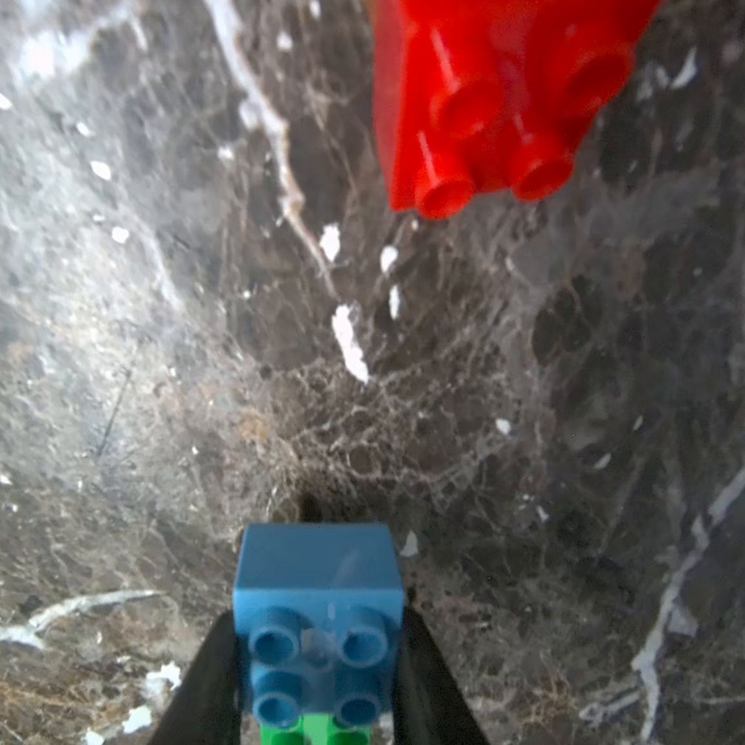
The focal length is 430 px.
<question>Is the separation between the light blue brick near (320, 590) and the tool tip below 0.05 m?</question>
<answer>yes</answer>
